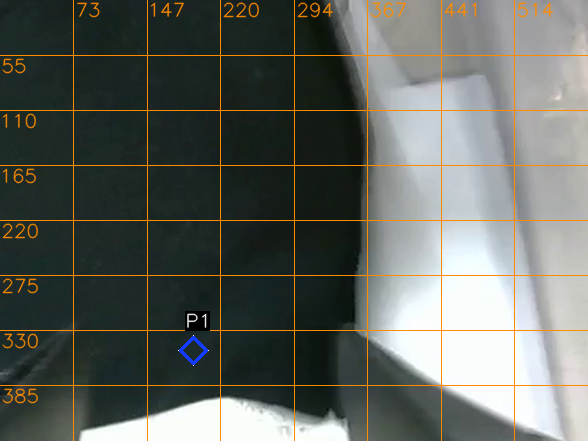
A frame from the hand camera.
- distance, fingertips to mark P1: 7 centimeters.
